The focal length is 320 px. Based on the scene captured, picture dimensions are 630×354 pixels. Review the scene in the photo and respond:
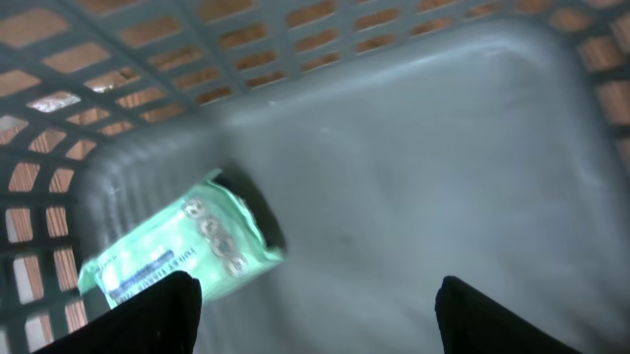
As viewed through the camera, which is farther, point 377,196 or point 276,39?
point 377,196

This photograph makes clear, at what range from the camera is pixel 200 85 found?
18.9 cm

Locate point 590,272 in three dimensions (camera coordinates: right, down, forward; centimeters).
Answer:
(17.3, 6.0, 19.9)

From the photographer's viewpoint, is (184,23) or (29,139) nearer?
(184,23)

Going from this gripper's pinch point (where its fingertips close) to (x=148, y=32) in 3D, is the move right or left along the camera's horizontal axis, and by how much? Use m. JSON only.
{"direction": "left", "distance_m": 0.072}

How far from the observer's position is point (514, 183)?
209 millimetres

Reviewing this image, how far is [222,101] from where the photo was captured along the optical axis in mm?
213

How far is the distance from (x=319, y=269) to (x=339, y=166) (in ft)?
0.236

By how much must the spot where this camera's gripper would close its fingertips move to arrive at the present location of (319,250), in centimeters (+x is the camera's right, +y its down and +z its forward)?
(0.3, 1.6, 12.4)

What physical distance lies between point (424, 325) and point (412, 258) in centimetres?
4.4

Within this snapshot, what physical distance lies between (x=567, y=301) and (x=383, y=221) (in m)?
0.125

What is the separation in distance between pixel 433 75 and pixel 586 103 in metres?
0.097

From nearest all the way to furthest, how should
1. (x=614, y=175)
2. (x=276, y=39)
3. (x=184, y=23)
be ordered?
(x=184, y=23) < (x=276, y=39) < (x=614, y=175)

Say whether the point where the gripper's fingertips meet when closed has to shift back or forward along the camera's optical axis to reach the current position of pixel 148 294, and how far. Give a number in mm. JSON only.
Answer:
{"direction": "back", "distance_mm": 19}

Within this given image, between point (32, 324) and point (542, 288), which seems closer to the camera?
point (32, 324)

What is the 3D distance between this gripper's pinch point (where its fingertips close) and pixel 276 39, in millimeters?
129

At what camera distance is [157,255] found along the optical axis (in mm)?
197

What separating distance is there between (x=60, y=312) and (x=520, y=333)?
243 mm

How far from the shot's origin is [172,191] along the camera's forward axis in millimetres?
229

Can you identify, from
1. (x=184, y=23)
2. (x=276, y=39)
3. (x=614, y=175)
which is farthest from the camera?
(x=614, y=175)

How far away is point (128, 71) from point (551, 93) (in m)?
0.256

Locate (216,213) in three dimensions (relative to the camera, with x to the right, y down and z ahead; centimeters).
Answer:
(-6.4, 2.3, 20.4)

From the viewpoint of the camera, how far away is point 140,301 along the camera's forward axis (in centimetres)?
7.3

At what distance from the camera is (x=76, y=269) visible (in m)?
0.212

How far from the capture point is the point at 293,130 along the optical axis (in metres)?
0.227

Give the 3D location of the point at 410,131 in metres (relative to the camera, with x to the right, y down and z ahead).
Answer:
(0.065, -0.032, 0.219)

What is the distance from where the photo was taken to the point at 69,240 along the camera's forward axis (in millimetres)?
213
